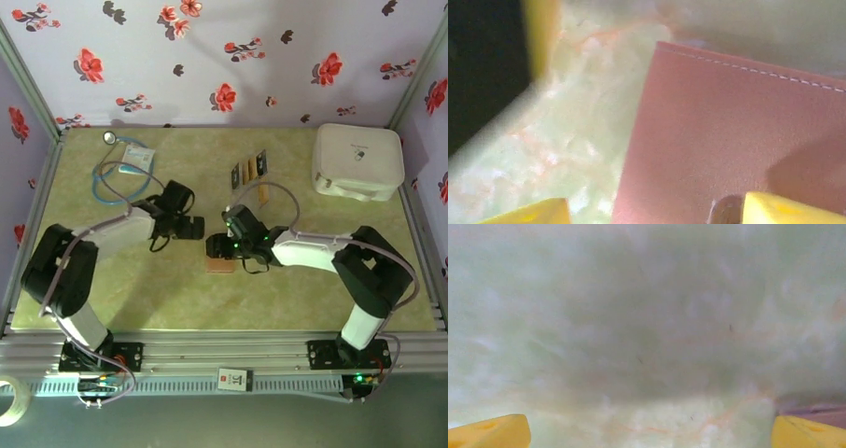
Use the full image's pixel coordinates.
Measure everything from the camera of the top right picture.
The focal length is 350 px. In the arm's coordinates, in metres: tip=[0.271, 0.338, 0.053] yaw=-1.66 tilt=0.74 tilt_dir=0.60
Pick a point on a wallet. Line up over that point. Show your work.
Wallet: at (754, 129)
Going straight down, the gripper lands at: (693, 193)
Offset right in the image ≈ 0.021 m
Offset up in the image ≈ 0.021 m
Image right, in the arm's axes = (cos(yaw), sin(yaw)) = (cos(-1.66), sin(-1.66)) = (-0.089, -0.996)
Image up, in the arm's axes = (-sin(yaw), cos(yaw)) = (0.996, -0.089)
Move = offset right × image right + offset up × image up = 0.021 × (-0.089, -0.996) + 0.021 × (0.996, -0.089) = (0.019, -0.023) m
New position = tip + move = (0.271, 0.338) + (0.019, -0.023) = (0.290, 0.315) m
Length of the move = √(0.019² + (-0.023)²) = 0.030 m
Already lined up (within 0.02 m)? 0.030 ≥ 0.02, so no
